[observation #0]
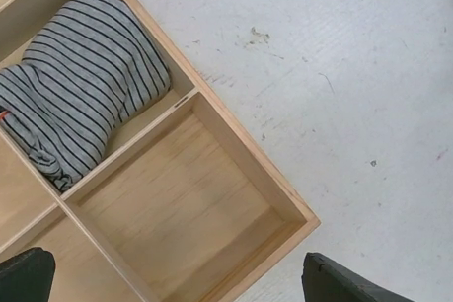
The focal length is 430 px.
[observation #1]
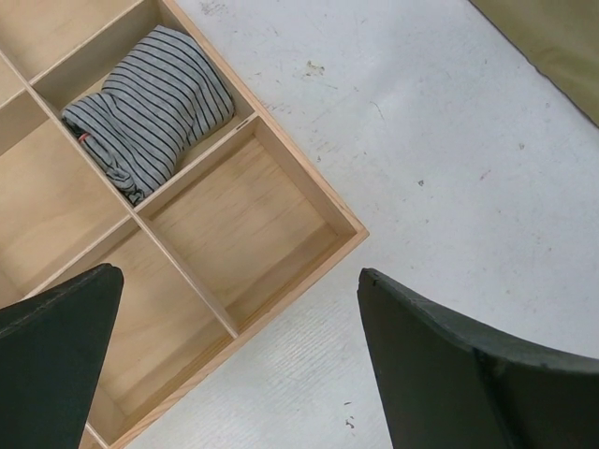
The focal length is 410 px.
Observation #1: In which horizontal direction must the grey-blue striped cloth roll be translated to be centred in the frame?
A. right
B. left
A.
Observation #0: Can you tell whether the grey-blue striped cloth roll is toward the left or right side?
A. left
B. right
A.
